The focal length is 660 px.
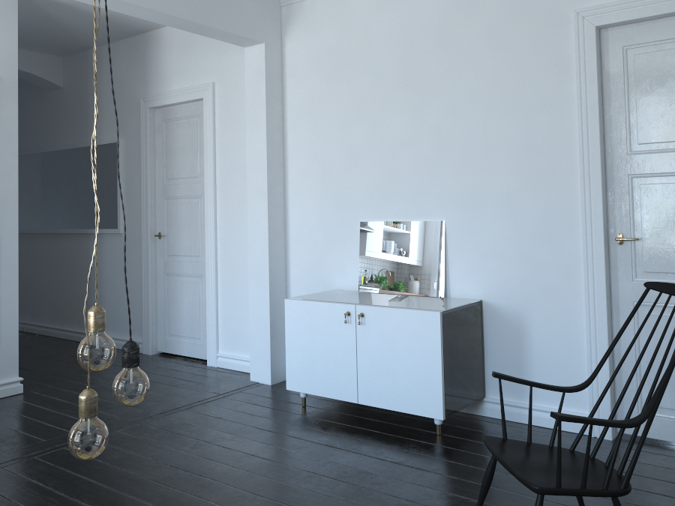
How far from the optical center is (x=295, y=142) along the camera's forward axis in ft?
16.9

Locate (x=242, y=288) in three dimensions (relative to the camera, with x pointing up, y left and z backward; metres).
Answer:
(-0.29, 0.80, -5.62)

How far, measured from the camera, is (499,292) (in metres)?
4.19

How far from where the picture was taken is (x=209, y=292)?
5830 millimetres

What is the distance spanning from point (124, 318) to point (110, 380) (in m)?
1.28

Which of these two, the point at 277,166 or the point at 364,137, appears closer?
the point at 364,137

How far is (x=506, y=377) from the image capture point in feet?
9.11

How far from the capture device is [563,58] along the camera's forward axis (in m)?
3.83

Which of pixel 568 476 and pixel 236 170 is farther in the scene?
pixel 236 170

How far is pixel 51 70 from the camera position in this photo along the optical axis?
7.07 metres

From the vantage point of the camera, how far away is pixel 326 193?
4999mm

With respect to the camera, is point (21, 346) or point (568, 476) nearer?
point (568, 476)

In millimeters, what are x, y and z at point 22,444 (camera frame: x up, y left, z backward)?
(-1113, 1844, -4026)

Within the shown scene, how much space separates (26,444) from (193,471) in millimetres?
1184

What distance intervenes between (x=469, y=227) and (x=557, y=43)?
49.8 inches

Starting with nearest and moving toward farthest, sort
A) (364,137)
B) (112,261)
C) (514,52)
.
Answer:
(514,52) → (364,137) → (112,261)

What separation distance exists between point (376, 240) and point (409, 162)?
61cm

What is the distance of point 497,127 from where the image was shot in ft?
13.5

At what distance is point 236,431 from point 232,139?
252 centimetres

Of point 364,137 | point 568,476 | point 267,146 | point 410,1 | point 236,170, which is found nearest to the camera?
point 568,476

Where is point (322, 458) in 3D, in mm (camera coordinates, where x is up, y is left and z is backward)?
(-1094, 78, -3686)

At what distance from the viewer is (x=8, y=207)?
5011 millimetres

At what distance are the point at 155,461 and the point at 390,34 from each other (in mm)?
3099
